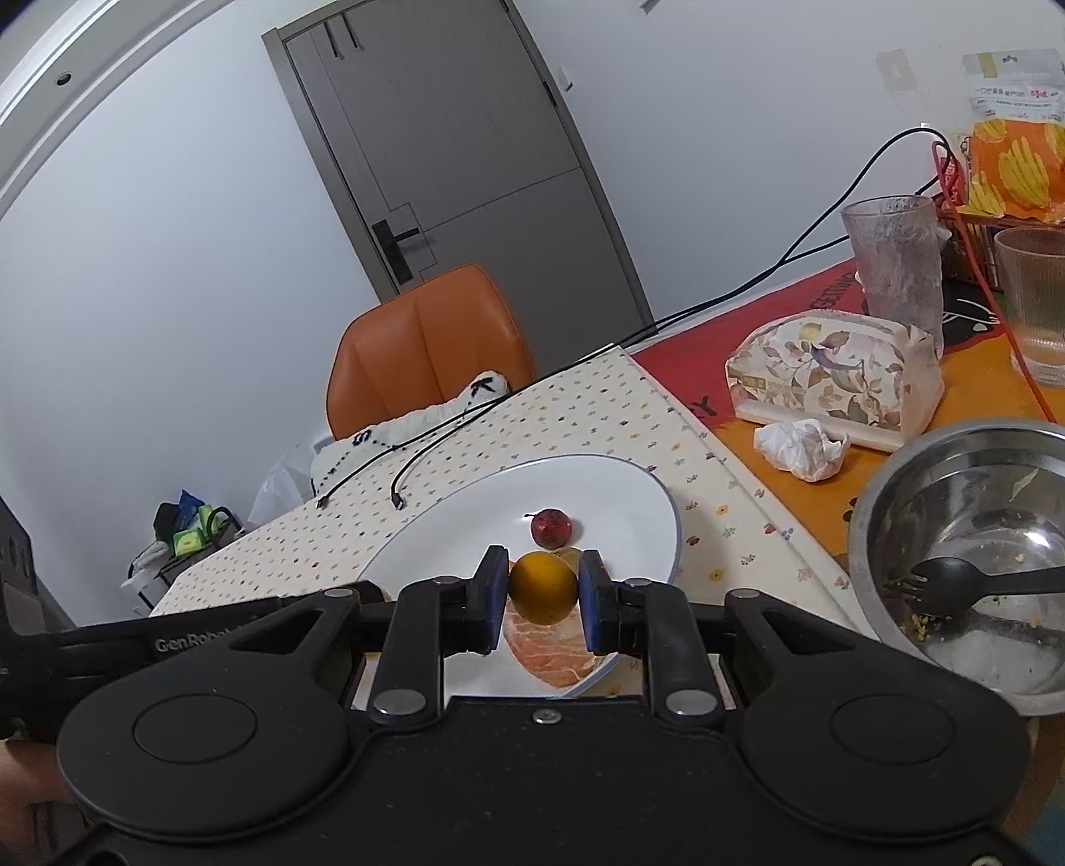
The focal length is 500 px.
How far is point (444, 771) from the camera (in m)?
0.045
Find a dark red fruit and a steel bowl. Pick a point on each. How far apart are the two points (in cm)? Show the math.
Dark red fruit: at (552, 530), depth ≈ 29.7 cm
Steel bowl: at (911, 512), depth ≈ 17.2 cm
Offset in the image plane ≈ 15.7 cm
Depth offset = 29.7 - 17.2 = 12.5 cm
Total distance = √(offset in the image plane² + depth offset²) = √(15.7² + 12.5²) = 20.1 cm
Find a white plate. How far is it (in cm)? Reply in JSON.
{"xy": [623, 512], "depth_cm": 27.9}
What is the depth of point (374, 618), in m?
0.087
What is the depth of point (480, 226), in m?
1.625
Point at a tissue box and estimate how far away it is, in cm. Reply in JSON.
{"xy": [866, 377], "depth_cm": 24.1}
